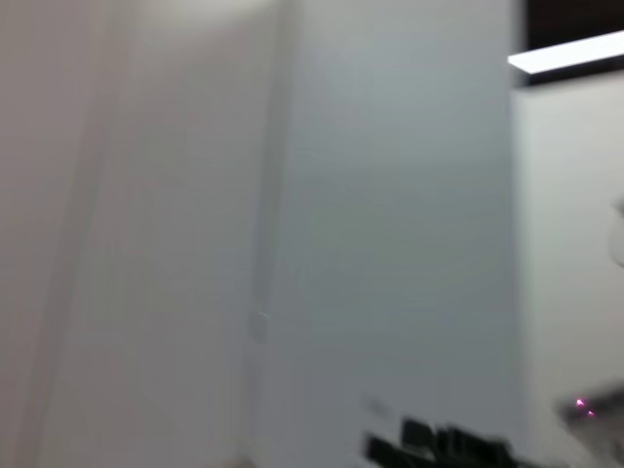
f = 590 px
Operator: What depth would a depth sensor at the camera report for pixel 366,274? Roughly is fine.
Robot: Depth: 94 centimeters.
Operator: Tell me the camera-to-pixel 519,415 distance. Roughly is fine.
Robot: Its depth is about 78 centimeters.
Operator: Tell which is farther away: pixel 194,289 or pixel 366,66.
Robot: Pixel 366,66, by depth.
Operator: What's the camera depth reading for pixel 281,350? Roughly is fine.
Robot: About 93 centimeters from the camera.
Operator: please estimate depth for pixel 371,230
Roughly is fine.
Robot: Estimated at 97 centimeters.
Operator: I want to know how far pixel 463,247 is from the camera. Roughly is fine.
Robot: I'd estimate 90 centimeters.
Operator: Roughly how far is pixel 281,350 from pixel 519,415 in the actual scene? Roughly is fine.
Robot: Roughly 35 centimeters in a straight line.
